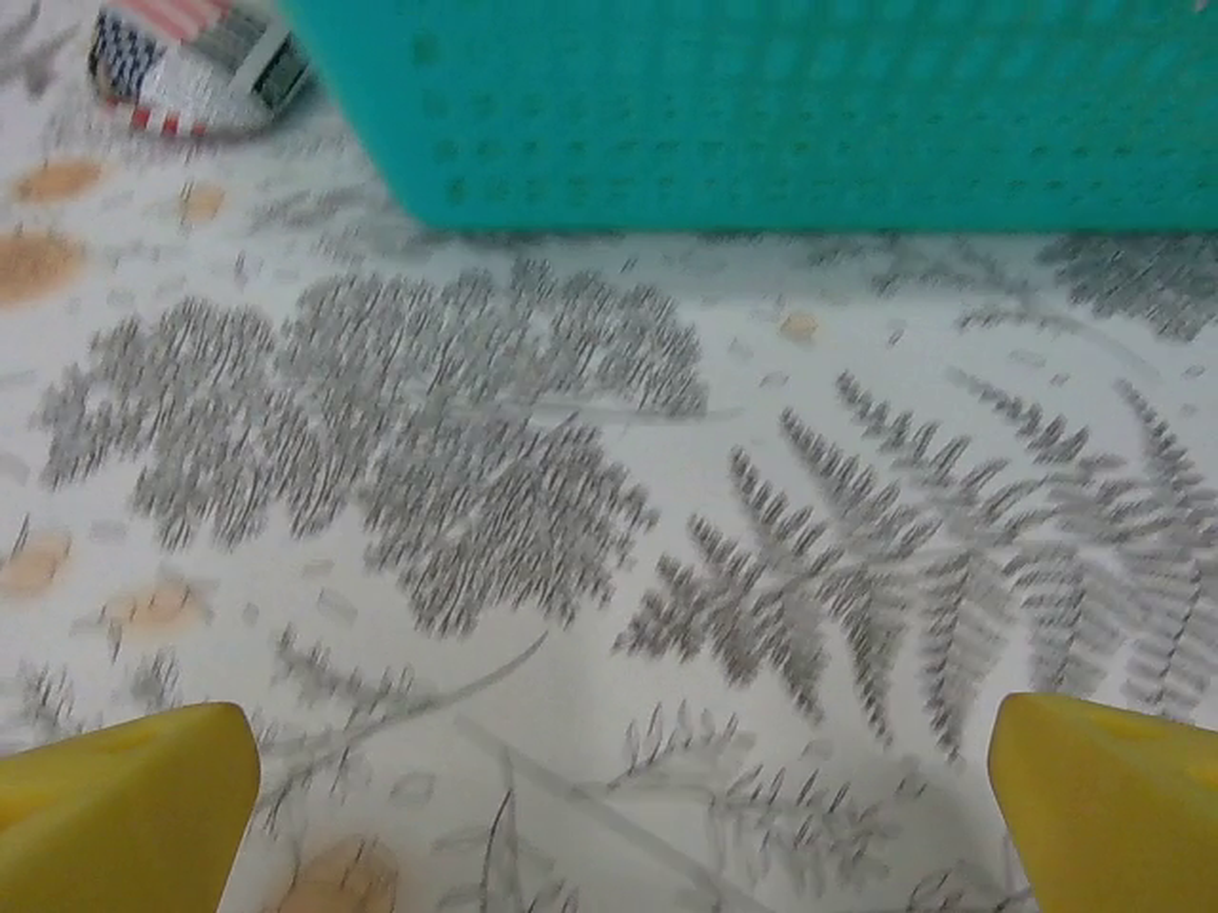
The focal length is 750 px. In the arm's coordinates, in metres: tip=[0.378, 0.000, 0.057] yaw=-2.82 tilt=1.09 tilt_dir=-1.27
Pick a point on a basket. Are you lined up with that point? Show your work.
Basket: at (526, 115)
Spot straight below the gripper: (613, 812)
Offset right in the picture: about -0.019 m
Offset up in the picture: about 0.133 m
Picture right, in the arm's axes = (cos(yaw), sin(yaw)) = (cos(-2.82), sin(-2.82)) = (-0.949, -0.316)
Picture up, in the arm's axes = (-sin(yaw), cos(yaw)) = (0.316, -0.949)
Move = offset right * picture right + offset up * picture up = -0.019 * (-0.949, -0.316) + 0.133 * (0.316, -0.949) = (0.060, -0.120) m
New position = tip + move = (0.378, 0.000) + (0.060, -0.120) = (0.438, -0.120) m
Distance to move = sqrt(0.060^2 + (-0.120)^2) = 0.134 m
Lined up (within 0.02 m)? 0.134 >= 0.02, so no
